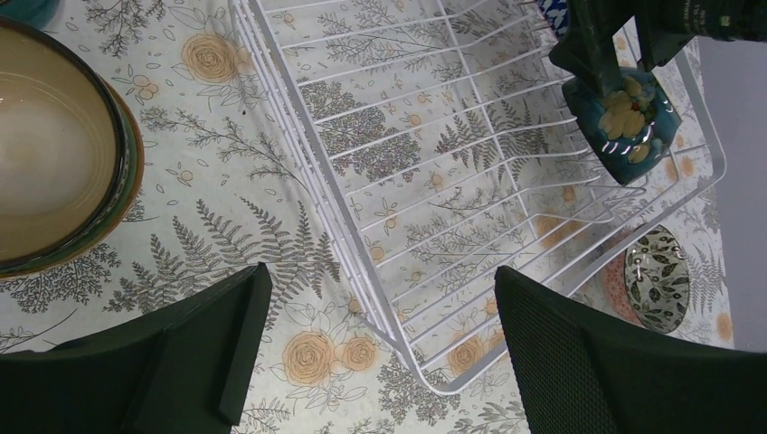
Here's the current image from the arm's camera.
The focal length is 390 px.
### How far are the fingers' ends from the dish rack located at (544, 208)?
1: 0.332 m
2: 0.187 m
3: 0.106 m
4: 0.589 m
1

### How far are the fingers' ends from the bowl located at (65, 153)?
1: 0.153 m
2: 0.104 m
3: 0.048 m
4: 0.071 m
1

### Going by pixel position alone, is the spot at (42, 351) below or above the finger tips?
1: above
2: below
2

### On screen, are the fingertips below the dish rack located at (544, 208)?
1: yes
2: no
1

